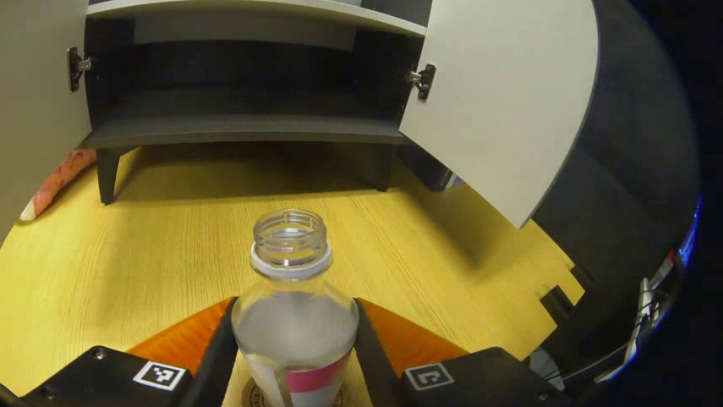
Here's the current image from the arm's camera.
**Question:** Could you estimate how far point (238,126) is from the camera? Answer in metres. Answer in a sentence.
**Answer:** The camera is 0.280 meters from point (238,126).

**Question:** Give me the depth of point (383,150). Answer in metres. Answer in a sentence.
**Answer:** The depth is 0.412 meters.

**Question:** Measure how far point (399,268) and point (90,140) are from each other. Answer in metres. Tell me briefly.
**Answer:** Approximately 0.412 meters.

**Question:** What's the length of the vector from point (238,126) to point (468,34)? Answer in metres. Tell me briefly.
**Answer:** Somewhere around 0.310 meters.

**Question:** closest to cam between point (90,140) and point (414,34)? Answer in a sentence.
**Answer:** It looks like point (90,140) is nearer.

